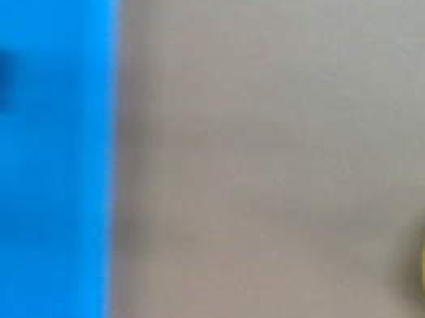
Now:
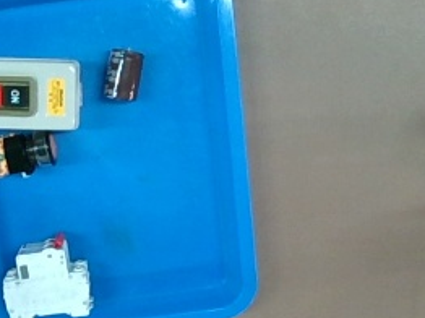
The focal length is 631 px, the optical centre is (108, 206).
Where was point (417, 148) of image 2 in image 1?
[349, 241]
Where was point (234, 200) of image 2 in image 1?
[86, 264]
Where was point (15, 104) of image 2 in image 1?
out of view
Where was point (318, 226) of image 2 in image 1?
[201, 312]
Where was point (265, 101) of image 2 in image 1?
[153, 141]
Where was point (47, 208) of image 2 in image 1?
out of view
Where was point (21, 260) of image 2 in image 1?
out of view
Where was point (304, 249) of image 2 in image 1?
out of view
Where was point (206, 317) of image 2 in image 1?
out of view
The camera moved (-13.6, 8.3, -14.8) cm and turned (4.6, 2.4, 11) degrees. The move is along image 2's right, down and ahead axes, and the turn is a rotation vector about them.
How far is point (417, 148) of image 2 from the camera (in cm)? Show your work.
Same point in image 1: (349, 241)
Lens distortion: small
Without the rotation = (349, 241) rotated by (-4.6, -2.4, -11) degrees = (327, 247)
Disparity in y = 247 − 148 = 99 px
Pixels from centre = 247 − 206 = 41 px
Depth = (focal length × move down − pixels from centre × move ahead) / disparity = (631 × 8.3 − 41 × (-14.8)) / 99 = (5237.3 − (-606.8)) / 99 = 5844.1 / 99 = 59.0 cm
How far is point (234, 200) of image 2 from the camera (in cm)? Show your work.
Same point in image 1: (86, 264)
Lens distortion: small
Without the rotation = (86, 264) rotated by (-4.6, -2.4, -11) degrees = (76, 321)
Disparity in x = 76 − 234 = -158 px
Pixels from centre = 76 − 108 = -32 px
Depth = (focal length × move right − pixels from centre × move ahead) / disparity = (631 × (-13.6) − (-32) × (-14.8)) / (-158) = (-8581.6 − 473.6) / (-158) = -9055.2 / (-158) = 57.3 cm
